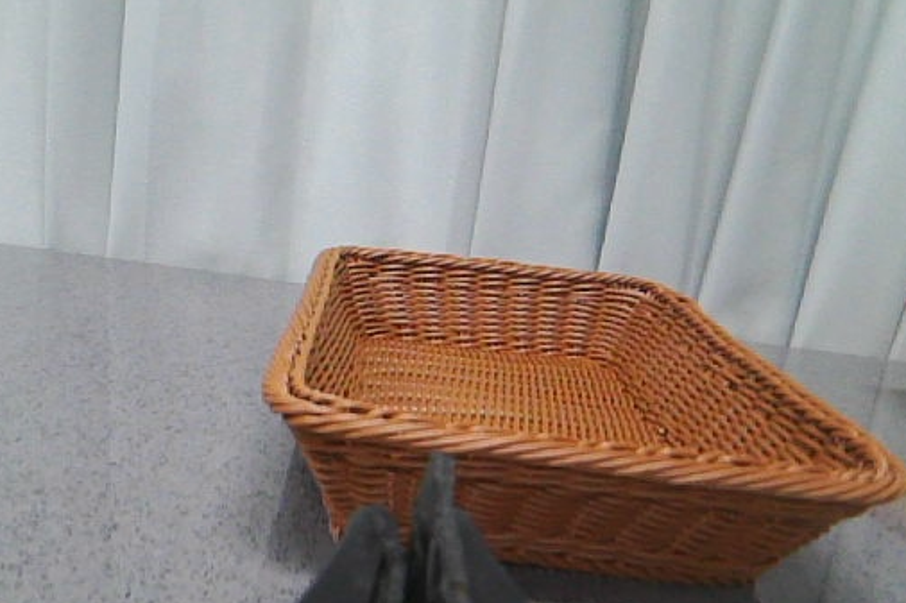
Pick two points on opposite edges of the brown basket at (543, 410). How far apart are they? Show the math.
True span ≈ 23.9 cm
Edges: (265, 382), (896, 458)
Span in the image = √((896 - 265)² + (458 - 382)²) = 636 px
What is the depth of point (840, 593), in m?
0.367
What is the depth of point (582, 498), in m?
0.315
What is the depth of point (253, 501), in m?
0.376
